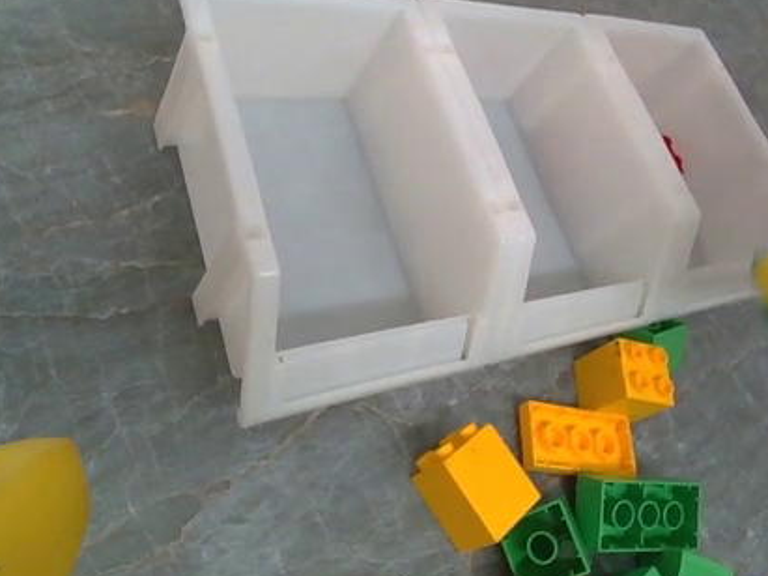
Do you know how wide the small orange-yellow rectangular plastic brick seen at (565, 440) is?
Around 3.1 cm, I'd say.
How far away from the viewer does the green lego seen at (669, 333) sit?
The green lego seen at (669, 333) sits about 41.4 cm away.
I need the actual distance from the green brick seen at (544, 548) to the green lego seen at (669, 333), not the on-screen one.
The distance is about 14.7 cm.
